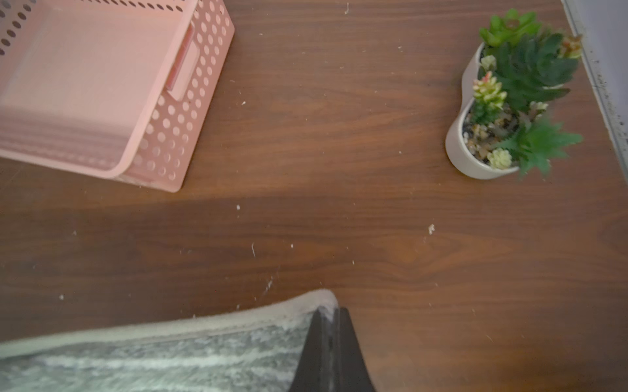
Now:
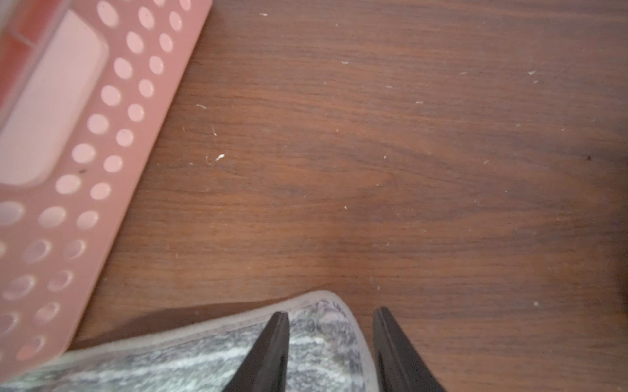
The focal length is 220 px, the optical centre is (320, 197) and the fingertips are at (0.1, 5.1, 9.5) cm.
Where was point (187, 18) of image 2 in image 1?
[227, 31]
